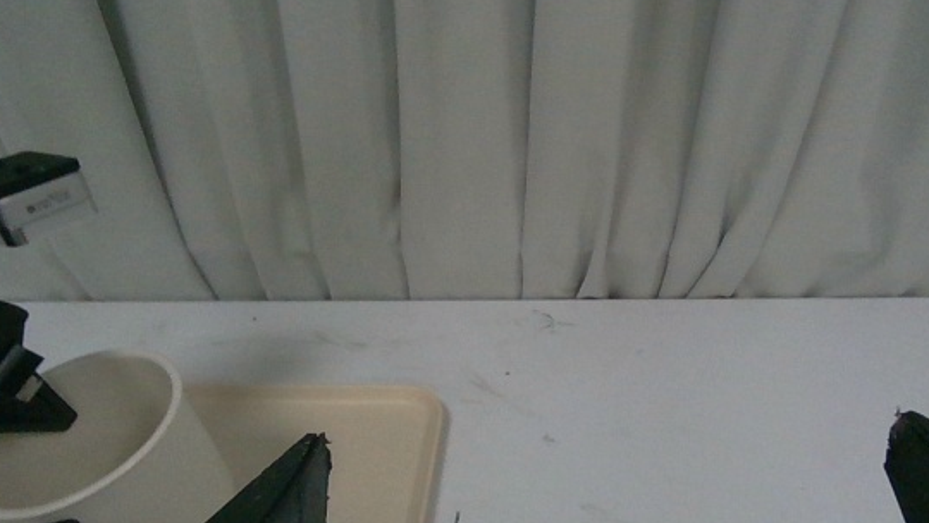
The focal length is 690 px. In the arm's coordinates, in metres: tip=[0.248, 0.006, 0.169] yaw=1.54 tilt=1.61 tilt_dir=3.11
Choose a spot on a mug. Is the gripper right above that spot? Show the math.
Mug: pixel (136, 472)
Spot straight below the gripper: below the image
Error right in the image ≈ -0.173 m
Error up in the image ≈ 0.136 m
Image right, in the arm's axes = (cos(yaw), sin(yaw)) = (cos(1.54), sin(1.54)) = (0.031, 1.000)
Image up, in the arm's axes = (-sin(yaw), cos(yaw)) = (-1.000, 0.031)
Move = error right × image right + error up × image up = -0.173 × (0.031, 1.000) + 0.136 × (-1.000, 0.031) = (-0.141, -0.169) m
Goal = tip + move = (0.248, 0.006) + (-0.141, -0.169) = (0.107, -0.163) m
Length of the move = √((-0.141)² + (-0.169)²) = 0.220 m
Lined up (within 0.02 m)? 0.220 ≥ 0.02, so no
